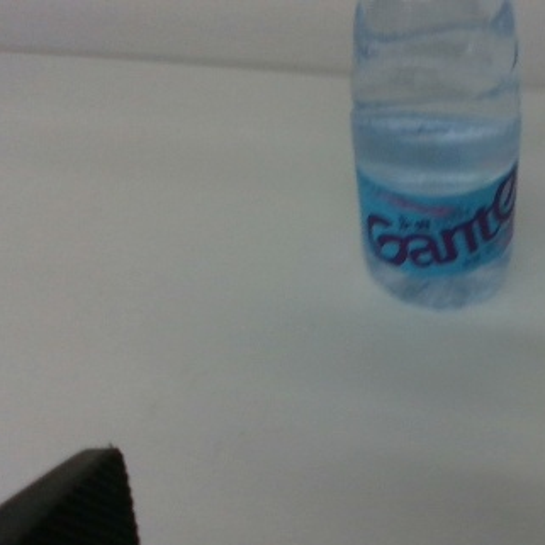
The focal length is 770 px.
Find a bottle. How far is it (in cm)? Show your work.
Pixel: (437, 101)
Endpoints: (355, 154), (518, 154)
Span in pixels = 518 - 355 = 163 px
Physical span ~ 6.1 cm
Depth = focal length * physical span / span in pixels = 770 * 6.1 / 163 = 28.8 cm
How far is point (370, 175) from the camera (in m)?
0.284
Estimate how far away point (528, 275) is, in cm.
34.6
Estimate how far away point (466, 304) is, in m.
0.323
